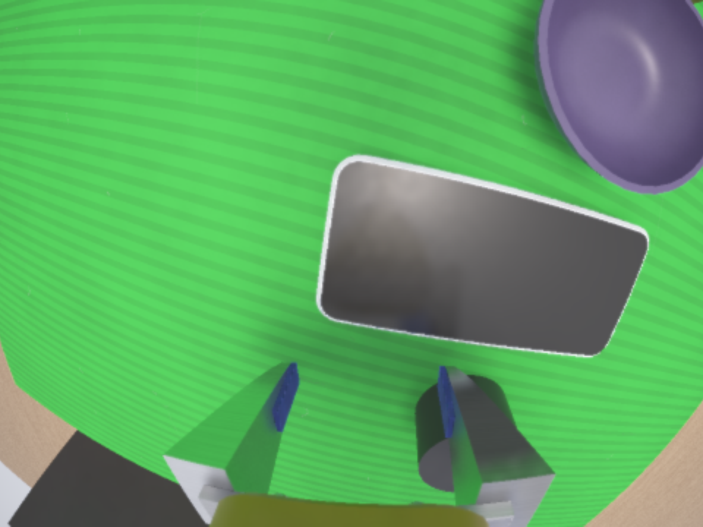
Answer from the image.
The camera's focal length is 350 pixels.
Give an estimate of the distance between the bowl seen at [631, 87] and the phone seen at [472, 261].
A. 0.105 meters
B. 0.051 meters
A. 0.105 meters
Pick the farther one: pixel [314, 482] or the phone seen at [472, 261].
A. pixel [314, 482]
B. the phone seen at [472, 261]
A. pixel [314, 482]
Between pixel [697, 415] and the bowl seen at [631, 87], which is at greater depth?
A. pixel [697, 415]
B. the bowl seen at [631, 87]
A. pixel [697, 415]
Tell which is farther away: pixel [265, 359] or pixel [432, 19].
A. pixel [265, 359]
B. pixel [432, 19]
A. pixel [265, 359]
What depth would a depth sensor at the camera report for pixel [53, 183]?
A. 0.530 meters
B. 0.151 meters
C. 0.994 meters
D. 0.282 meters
B. 0.151 meters
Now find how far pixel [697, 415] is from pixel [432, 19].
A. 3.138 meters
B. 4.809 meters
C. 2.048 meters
C. 2.048 meters
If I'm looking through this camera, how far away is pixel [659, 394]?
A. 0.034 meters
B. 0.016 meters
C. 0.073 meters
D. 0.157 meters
D. 0.157 meters
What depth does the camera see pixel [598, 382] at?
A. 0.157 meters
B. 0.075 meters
A. 0.157 meters
